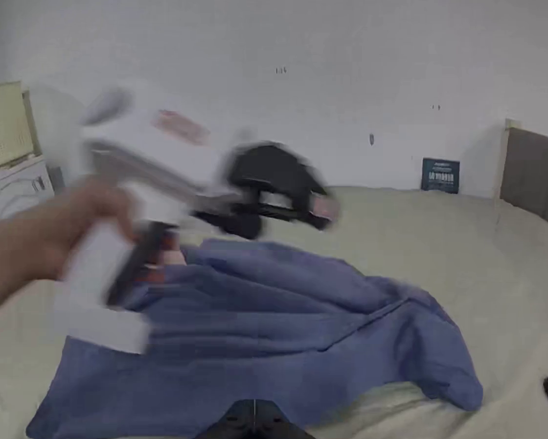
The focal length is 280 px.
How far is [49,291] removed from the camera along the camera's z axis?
52.1 cm

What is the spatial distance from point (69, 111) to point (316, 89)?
122.4 centimetres

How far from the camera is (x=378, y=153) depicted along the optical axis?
3.571 ft

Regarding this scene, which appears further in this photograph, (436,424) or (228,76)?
(228,76)

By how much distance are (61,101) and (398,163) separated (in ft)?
5.46

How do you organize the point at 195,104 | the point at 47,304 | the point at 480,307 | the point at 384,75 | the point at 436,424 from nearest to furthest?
the point at 436,424, the point at 480,307, the point at 47,304, the point at 384,75, the point at 195,104

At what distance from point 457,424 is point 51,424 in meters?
0.50

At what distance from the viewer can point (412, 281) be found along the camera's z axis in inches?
18.34

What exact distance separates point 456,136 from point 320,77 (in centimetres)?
59.9

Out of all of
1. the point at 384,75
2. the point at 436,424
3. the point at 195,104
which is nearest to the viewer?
the point at 436,424

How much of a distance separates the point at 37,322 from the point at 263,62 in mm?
1114

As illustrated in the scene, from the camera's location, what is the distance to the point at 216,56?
102.0 cm

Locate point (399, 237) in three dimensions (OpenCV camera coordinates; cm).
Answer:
(30.5, 3.3, 63.8)

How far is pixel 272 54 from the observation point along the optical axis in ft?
3.27

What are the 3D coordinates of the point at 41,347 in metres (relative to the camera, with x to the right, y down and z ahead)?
(-0.429, 0.208, 0.351)

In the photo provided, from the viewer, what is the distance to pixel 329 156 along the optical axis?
1123 mm

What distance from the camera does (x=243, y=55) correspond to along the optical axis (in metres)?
1.01

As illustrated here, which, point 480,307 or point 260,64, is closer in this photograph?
point 480,307

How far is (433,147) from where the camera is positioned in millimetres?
1037

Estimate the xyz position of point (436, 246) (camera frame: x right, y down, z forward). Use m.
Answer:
(0.380, 0.045, 0.583)

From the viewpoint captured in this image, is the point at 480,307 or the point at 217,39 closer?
the point at 480,307

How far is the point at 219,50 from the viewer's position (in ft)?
3.31

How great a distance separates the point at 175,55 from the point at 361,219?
39.15 inches
